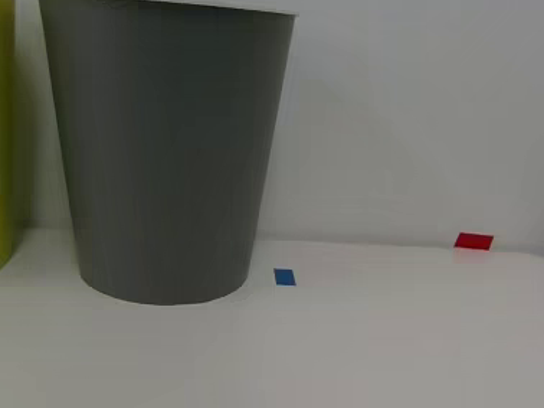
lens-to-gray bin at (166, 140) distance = 40.2 cm.
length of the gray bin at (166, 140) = 22.6 cm.
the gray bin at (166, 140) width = 16.1 cm.
